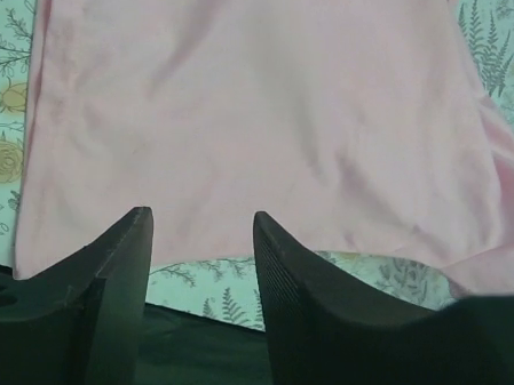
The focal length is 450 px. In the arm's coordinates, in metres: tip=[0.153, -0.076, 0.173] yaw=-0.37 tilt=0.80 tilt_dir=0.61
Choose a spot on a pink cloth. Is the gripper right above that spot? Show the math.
Pink cloth: at (251, 47)
Going straight down, the gripper lands at: (76, 142)
Offset right in the image ≈ 0.129 m
Offset up in the image ≈ 0.060 m
Image right, in the arm's axes = (cos(yaw), sin(yaw)) = (cos(-0.37), sin(-0.37)) = (0.932, -0.362)
Image up, in the arm's axes = (-sin(yaw), cos(yaw)) = (0.362, 0.932)
Move = offset right · image right + offset up · image up = 0.129 · (0.932, -0.362) + 0.060 · (0.362, 0.932) = (0.142, 0.009) m
Target = tip + move = (0.153, -0.076) + (0.142, 0.009) = (0.295, -0.067) m
Length of the move = √(0.142² + 0.009²) = 0.142 m
Lined up (within 0.02 m)? 0.142 ≥ 0.02, so no
